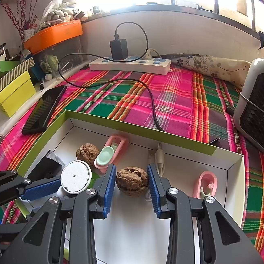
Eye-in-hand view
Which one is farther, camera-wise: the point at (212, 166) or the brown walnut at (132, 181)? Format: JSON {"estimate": "point at (212, 166)"}
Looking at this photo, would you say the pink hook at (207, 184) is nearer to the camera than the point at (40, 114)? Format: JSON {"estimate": true}
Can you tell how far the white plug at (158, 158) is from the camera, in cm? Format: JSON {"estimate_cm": 12.6}
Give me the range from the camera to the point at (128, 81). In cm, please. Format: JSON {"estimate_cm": 27.8}
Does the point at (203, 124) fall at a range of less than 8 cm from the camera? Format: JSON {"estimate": false}
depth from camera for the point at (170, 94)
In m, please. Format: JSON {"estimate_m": 0.229}
